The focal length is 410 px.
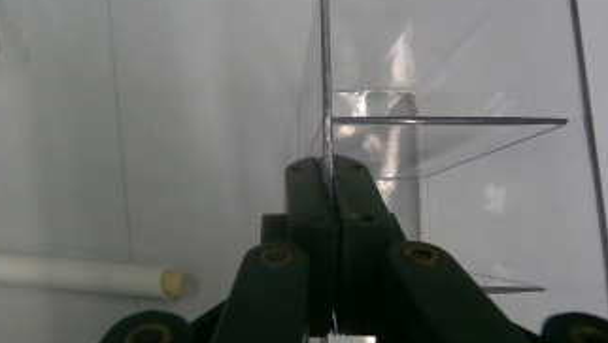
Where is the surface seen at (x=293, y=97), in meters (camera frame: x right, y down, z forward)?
(-0.005, -0.036, 0.196)

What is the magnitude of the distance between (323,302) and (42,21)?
188 mm

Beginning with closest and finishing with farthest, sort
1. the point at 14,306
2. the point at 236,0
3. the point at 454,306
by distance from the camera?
the point at 454,306 → the point at 14,306 → the point at 236,0

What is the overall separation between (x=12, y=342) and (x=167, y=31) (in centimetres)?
15.1

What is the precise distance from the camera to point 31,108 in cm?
17.7

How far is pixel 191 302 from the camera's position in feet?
0.584

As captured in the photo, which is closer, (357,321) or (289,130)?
(357,321)

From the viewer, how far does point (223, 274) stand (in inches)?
7.15

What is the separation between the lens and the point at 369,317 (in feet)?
0.258

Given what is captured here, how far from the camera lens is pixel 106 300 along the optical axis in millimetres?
173

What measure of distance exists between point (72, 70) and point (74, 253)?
83 mm

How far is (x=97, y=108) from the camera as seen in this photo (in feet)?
0.596

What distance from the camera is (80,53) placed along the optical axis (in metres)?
0.183

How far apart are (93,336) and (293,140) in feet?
0.401

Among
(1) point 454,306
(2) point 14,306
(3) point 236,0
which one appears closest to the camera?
(1) point 454,306

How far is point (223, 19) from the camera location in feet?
0.641

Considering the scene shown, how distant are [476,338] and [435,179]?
150mm

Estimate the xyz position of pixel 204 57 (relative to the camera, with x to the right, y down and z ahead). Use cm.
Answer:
(-4.7, -5.4, 19.2)

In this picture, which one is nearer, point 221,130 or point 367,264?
point 367,264

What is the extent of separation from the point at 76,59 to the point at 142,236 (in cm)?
8.7

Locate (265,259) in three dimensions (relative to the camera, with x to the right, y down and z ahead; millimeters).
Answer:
(-7, 15, 71)

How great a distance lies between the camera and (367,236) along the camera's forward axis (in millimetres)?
77
